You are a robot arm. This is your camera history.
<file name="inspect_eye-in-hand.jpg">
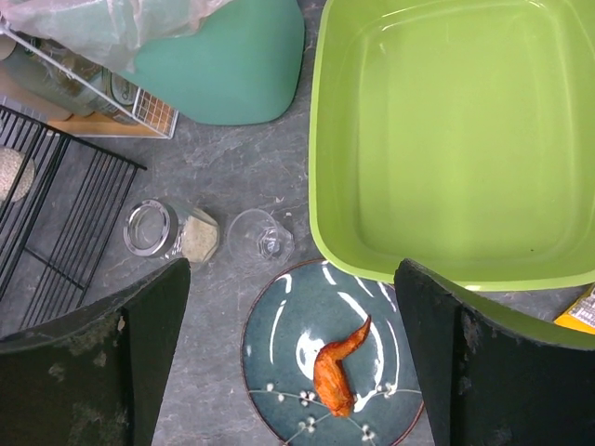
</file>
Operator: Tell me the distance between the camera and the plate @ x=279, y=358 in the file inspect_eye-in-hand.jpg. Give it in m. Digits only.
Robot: 0.428
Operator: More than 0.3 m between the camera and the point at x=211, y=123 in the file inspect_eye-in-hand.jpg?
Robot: Yes
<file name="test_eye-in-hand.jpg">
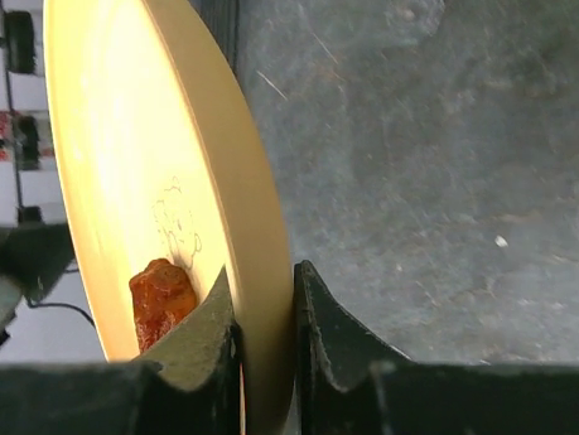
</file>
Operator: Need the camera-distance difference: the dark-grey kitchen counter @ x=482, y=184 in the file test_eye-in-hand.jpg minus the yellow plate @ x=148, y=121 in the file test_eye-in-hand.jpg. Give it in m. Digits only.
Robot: 0.143
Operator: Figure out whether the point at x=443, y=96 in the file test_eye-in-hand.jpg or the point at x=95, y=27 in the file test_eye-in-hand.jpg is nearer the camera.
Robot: point at x=95, y=27 in the file test_eye-in-hand.jpg
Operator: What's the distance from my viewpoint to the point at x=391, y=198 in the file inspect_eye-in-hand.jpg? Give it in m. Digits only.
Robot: 0.424
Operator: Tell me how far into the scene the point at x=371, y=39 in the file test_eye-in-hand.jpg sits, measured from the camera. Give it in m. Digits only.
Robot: 0.400
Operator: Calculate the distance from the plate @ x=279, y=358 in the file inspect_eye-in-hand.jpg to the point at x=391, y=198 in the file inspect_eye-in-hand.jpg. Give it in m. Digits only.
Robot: 0.230
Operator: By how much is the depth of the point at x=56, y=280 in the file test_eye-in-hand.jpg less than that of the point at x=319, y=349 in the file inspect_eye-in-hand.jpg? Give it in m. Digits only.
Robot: 0.073
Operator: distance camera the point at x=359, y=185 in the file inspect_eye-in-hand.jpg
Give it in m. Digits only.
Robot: 0.440
